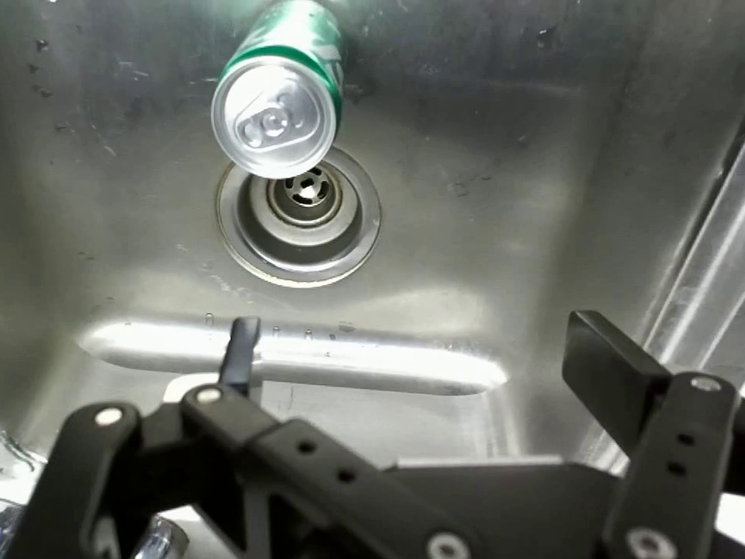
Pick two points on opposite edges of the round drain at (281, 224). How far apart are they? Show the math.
Actual span ≈ 11.4 cm
Opposite edges: (223, 234), (379, 208)
Span in the image = √((379 - 223)² + (234 - 208)²) = 158 px
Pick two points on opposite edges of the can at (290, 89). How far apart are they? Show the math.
Actual span ≈ 5.2 cm
Opposite edges: (216, 87), (340, 91)
Span in the image = √((340 - 216)² + (91 - 87)²) = 124 px
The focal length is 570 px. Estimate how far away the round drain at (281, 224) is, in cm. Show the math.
Distance from the camera = focal length · actual span / span in the image = 570 · 11.4 / 158 = 41.1 cm
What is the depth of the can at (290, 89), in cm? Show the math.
Distance from the camera = focal length · actual span / span in the image = 570 · 5.2 / 124 = 23.9 cm
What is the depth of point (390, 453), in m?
0.397
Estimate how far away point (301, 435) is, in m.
0.092
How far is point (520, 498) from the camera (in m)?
0.085
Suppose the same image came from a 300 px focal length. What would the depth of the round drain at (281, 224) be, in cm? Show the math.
Distance from the camera = focal length · actual span / span in the image = 300 · 11.4 / 158 = 21.6 cm
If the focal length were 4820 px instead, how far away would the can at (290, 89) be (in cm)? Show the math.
Distance from the camera = focal length · actual span / span in the image = 4820 · 5.2 / 124 = 202.1 cm
